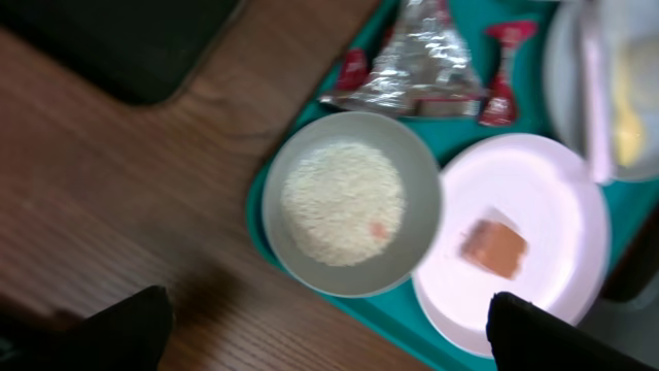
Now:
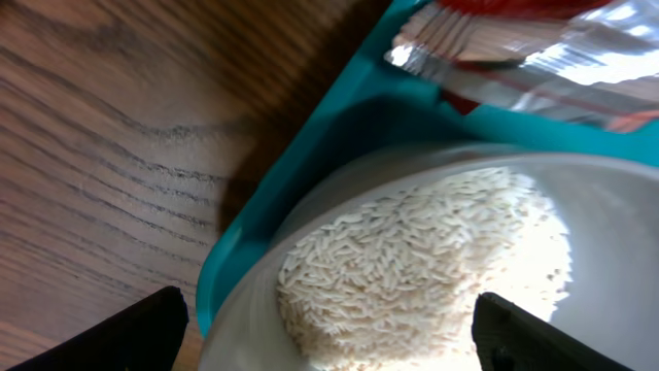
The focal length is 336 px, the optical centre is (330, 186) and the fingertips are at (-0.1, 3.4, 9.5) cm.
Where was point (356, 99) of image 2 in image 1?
[311, 117]
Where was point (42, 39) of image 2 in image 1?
[198, 104]
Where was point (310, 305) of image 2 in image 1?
[296, 209]
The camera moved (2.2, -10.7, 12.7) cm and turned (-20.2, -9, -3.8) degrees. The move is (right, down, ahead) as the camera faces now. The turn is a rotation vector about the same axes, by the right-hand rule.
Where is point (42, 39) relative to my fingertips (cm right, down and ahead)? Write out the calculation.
Same point in image 1: (198, 104)
Lens distortion: small
Without the rotation = (198, 104) rotated by (20.2, 9, 3.8) degrees = (250, -40)
Disparity in x = 250 − 42 = 208 px
Pixels from centre = 250 − 330 = -80 px
Depth = (focal length × move right − pixels from centre × move ahead) ÷ disparity = (336 × 2.2 − (-80) × 12.7) ÷ 208 = (739.2 − (-1016)) ÷ 208 = 1755.2 ÷ 208 = 8.4 cm
Right of the camera = (x − centre x) × depth ÷ focal length = (42 − 330) × 8.4 ÷ 336 = -7.2 cm
Down from the camera = (y − centre y) × depth ÷ focal length = (39 − 186) × 8.4 ÷ 336 = -3.7 cm
Offset = (right, down, depth) − fingertips = (-7.2, -3.7, 8.4) − (-0.1, 3.4, 9.5) = (-7.1, -7.1, -1.1) cm
Between the fingers? no
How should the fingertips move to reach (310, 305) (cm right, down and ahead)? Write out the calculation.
Same point in image 1: (296, 209)
Lens distortion: small
Without the rotation = (296, 209) rotated by (20.2, 9, 3.8) degrees = (352, 87)
Disparity in y = 87 − 305 = -218 px
Pixels from centre = 87 − 186 = -99 px
Depth = (focal length × move down − pixels from centre × move ahead) ÷ disparity = (336 × (-10.7) − (-99) × 12.7) ÷ (-218) = (-3595.2 − (-1257.3)) ÷ (-218) = -2337.9 ÷ (-218) = 10.7 cm
Right of the camera = (x − centre x) × depth ÷ focal length = (310 − 330) × 10.7 ÷ 336 = -0.6 cm
Down from the camera = (y − centre y) × depth ÷ focal length = (305 − 186) × 10.7 ÷ 336 = 3.8 cm
Offset = (right, down, depth) − fingertips = (-0.6, 3.8, 10.7) − (-0.1, 3.4, 9.5) = (-0.5, 0.4, 1.2) cm
Between the fingers? maybe
